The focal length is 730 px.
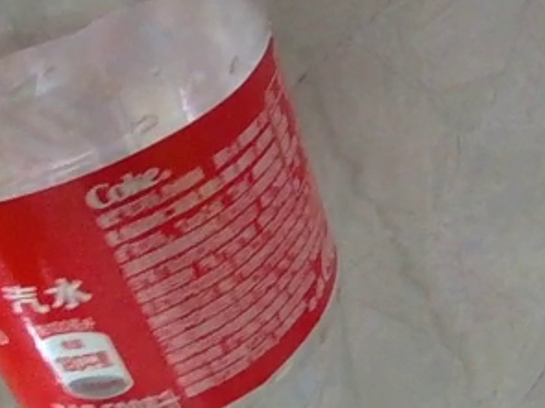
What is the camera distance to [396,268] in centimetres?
19.3

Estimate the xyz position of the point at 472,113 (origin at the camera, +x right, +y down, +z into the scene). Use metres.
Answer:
(0.048, -0.022, 0.171)

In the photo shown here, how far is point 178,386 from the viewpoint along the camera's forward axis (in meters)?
0.11

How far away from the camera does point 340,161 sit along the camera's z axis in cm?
16.9

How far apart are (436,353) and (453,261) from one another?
35 mm

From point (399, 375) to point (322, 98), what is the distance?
9.9 cm

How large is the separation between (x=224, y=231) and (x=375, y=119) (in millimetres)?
76

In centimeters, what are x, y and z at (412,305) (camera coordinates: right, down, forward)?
(3.9, 2.8, 20.2)

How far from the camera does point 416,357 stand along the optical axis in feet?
0.71

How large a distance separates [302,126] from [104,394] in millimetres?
76

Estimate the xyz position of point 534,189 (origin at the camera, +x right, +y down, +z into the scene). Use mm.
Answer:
(69, -4, 190)

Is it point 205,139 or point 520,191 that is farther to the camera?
point 520,191

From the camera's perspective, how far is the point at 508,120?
175mm

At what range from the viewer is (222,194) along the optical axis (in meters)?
0.10

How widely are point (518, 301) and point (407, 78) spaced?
8.9 centimetres

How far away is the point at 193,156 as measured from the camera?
9.2 cm

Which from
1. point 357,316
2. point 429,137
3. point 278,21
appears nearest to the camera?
point 278,21

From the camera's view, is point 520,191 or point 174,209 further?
point 520,191

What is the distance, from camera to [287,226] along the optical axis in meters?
0.11

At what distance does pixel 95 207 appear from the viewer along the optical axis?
0.296 ft

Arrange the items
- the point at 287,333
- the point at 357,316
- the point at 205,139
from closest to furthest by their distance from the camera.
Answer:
1. the point at 205,139
2. the point at 287,333
3. the point at 357,316
